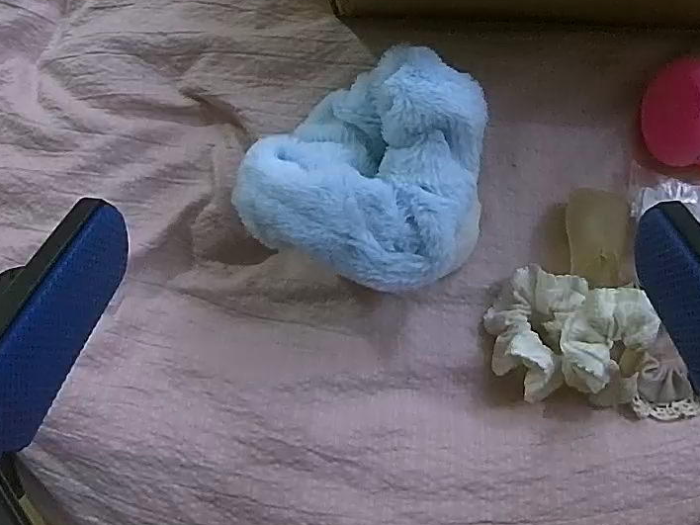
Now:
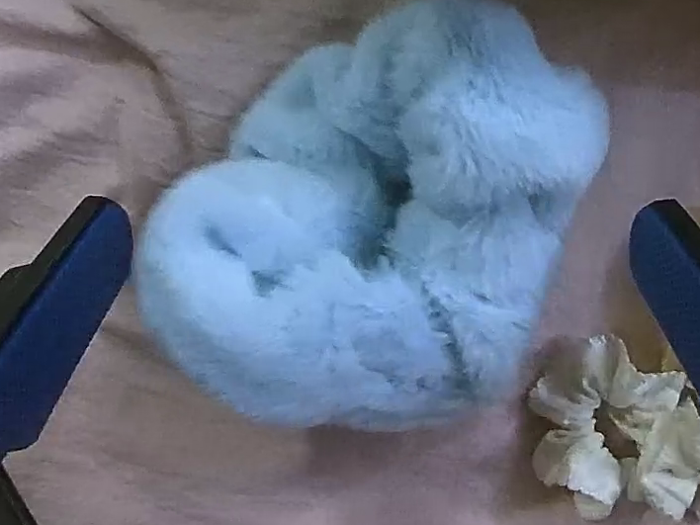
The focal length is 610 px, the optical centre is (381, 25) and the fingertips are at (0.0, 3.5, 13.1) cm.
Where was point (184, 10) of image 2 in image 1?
[256, 86]
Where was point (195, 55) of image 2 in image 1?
[263, 110]
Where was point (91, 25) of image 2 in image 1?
[194, 101]
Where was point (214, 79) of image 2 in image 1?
[274, 122]
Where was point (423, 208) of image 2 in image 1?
[391, 150]
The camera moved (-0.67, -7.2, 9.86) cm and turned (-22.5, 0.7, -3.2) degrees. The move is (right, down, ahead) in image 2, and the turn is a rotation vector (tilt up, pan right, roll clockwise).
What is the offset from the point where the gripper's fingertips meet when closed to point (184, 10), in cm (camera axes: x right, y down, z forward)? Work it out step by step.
Same point in image 1: (256, 86)
Lens distortion: small
Corrected for the turn = (256, 86) rotated by (22.5, -0.7, 3.2) degrees = (246, -167)
Disparity in y = -167 - 10 = -177 px
Pixels from centre = -167 - 25 = -192 px
Depth = (focal length · move down - pixels from centre · move ahead) / disparity = (610 · (-7.2) - (-192) · 9.86) / (-177) = (-4392 - (-1893.12)) / (-177) = -2498.88 / (-177) = 14.1 cm
Right of the camera ≈ -4.7 cm
Down from the camera ≈ -0.4 cm
Offset = (right, down, depth) - fingertips = (-4.7, -0.4, 14.1) - (0.0, 3.5, 13.1) = (-4.7, -3.9, 1.0) cm
Is that point where the fingertips would close? no
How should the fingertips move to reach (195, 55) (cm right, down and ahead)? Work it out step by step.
Same point in image 1: (263, 110)
Lens distortion: small
Corrected for the turn = (263, 110) rotated by (22.5, -0.7, 3.2) degrees = (254, -141)
Disparity in y = -141 - 55 = -196 px
Pixels from centre = -141 - 25 = -166 px
Depth = (focal length · move down - pixels from centre · move ahead) / disparity = (610 · (-7.2) - (-166) · 9.86) / (-196) = (-4392 - (-1636.76)) / (-196) = -2755.24 / (-196) = 14.1 cm
Right of the camera = (x - centre x) · depth / focal length = (195 - 381) · 14.1 / 610 = -4.3 cm
Down from the camera = (y - centre y) · depth / focal length = (55 - 25) · 14.1 / 610 = 0.7 cm
Offset = (right, down, depth) - fingertips = (-4.3, 0.7, 14.1) - (0.0, 3.5, 13.1) = (-4.3, -2.8, 1.0) cm
Is that point where the fingertips would close? no
